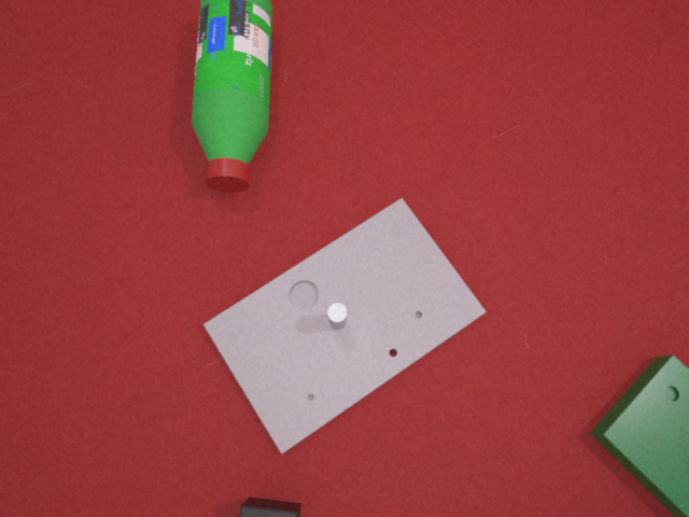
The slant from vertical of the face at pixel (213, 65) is 72 deg.
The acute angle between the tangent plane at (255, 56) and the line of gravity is 44 deg.
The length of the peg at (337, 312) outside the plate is 0.036 meters.
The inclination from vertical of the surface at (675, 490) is 90 deg.
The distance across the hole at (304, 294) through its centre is 0.021 meters.
